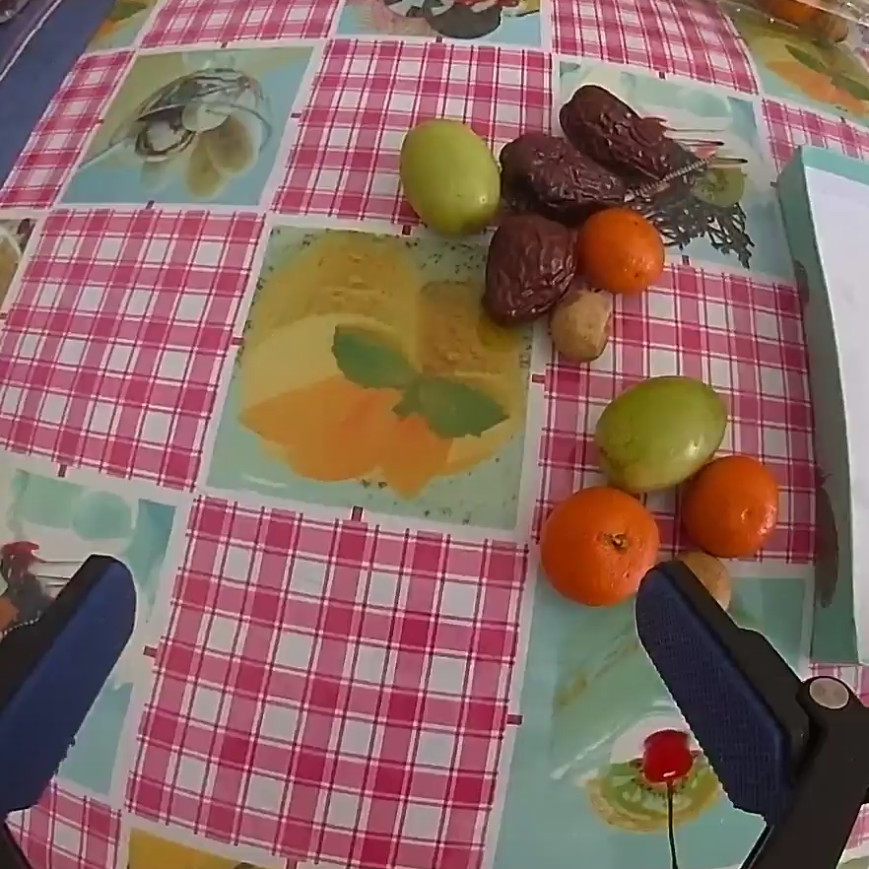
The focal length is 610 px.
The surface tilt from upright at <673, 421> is 87 degrees.
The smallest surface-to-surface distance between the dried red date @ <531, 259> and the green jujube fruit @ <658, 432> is 0.043 m.
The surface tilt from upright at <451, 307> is 90 degrees.
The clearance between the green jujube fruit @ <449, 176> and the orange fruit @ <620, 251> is 0.033 m.
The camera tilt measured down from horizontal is 74 degrees.
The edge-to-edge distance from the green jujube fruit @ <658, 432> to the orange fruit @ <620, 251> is 0.041 m.
